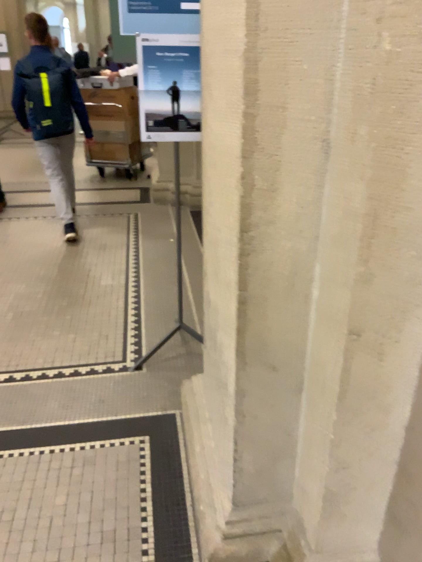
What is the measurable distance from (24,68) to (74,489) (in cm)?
324

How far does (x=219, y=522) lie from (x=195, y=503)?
0.20 metres

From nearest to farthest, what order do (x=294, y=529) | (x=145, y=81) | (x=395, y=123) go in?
(x=395, y=123)
(x=294, y=529)
(x=145, y=81)

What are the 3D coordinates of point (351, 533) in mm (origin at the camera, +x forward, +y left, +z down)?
(1204, -357, 649)

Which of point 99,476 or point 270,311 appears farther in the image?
point 99,476

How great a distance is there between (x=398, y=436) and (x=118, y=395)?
4.80 ft

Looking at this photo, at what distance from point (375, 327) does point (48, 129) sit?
343 centimetres

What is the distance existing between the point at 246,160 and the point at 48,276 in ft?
9.08

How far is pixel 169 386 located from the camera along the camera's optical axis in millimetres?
2291

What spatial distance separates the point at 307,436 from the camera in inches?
46.9

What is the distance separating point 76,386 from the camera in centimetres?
229

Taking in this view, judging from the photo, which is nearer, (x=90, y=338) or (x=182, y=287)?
(x=182, y=287)

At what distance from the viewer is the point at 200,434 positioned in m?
1.68

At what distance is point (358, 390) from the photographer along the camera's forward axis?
1.00 metres

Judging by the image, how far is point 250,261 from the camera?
3.39ft

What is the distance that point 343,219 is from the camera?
0.91m

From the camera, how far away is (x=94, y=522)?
1617 mm

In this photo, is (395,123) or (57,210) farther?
(57,210)

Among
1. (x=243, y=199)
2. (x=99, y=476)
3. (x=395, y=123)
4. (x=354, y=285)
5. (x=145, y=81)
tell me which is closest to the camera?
(x=395, y=123)

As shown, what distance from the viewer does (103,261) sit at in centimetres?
365

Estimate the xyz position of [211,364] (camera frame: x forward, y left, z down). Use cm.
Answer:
(168, 0, 30)

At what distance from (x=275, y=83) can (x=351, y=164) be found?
21cm

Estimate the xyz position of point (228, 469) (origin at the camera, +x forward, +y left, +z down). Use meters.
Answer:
(1.31, -0.05, 0.53)
